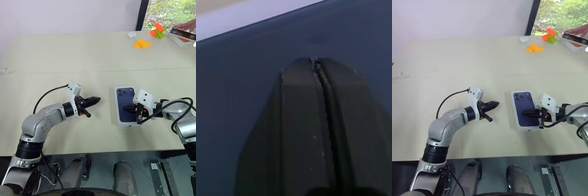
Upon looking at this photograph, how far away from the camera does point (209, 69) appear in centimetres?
9.8

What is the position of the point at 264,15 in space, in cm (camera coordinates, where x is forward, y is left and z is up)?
(10.9, 0.8, 2.4)

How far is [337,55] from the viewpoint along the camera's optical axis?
0.111 metres

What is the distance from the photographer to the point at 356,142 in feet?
0.219

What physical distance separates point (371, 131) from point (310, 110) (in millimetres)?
11

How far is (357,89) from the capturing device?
0.258 ft

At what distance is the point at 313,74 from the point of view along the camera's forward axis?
0.279ft

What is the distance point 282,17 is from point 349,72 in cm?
3.2

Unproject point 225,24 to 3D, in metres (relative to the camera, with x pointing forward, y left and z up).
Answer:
(0.105, 0.019, 0.020)

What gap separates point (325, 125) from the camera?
7.1cm

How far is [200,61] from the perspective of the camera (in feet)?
0.323

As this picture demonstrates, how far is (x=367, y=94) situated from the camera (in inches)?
3.07

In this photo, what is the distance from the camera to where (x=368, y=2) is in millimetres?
113

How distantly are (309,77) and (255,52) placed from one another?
0.027 metres

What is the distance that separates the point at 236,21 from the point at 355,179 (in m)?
0.062

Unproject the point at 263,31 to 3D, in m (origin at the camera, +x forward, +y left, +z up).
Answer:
(0.107, 0.008, 0.019)
